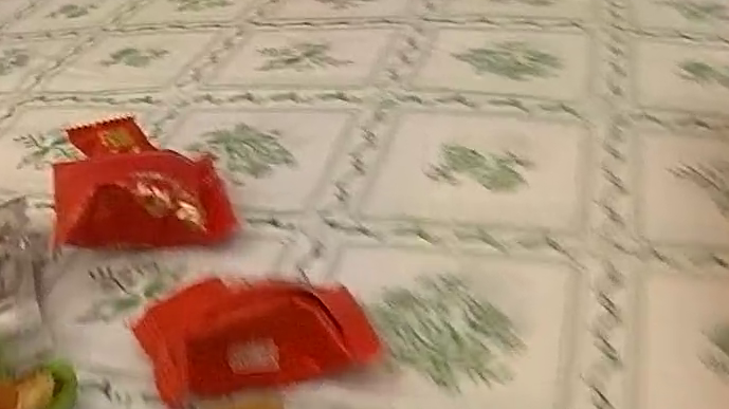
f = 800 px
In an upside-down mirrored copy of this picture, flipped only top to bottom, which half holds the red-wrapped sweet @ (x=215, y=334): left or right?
left
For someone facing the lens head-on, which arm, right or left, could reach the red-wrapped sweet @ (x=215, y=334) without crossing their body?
right
